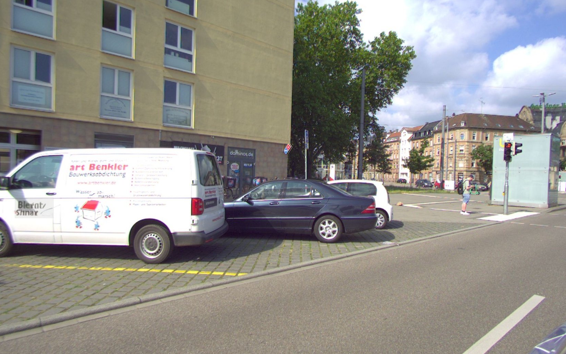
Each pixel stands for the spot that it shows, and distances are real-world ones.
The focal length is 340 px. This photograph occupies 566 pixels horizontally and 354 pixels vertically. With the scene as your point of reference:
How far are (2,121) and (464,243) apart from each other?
15.4 metres

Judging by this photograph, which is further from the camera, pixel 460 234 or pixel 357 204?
pixel 460 234

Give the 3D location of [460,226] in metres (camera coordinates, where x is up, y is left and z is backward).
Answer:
(-1.52, -5.68, -11.08)

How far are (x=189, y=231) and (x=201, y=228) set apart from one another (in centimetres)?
53

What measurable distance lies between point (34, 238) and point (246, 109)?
48.3 ft

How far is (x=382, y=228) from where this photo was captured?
10226mm

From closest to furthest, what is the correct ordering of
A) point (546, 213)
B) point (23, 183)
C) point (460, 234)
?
point (23, 183), point (460, 234), point (546, 213)

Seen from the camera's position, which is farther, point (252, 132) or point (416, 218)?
point (252, 132)

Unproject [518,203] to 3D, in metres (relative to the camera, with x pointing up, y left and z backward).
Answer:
(-1.51, -14.00, -20.71)

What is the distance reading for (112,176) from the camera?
18.0ft

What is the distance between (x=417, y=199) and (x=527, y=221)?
10.2m

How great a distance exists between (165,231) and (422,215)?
11.7m

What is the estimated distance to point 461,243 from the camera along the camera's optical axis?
8150 millimetres

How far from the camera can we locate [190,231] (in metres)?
5.75

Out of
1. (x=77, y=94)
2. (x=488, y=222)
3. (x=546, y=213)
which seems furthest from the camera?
(x=546, y=213)

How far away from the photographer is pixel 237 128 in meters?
18.9

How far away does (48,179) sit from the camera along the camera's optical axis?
18.2ft

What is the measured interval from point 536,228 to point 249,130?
539 inches

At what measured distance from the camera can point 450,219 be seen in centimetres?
1277

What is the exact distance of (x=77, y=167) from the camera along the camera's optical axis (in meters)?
5.53

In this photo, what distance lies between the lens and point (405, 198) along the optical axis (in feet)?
76.6

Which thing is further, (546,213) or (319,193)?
(546,213)

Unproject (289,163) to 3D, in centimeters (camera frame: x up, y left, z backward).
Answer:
(218, -108, -5611)
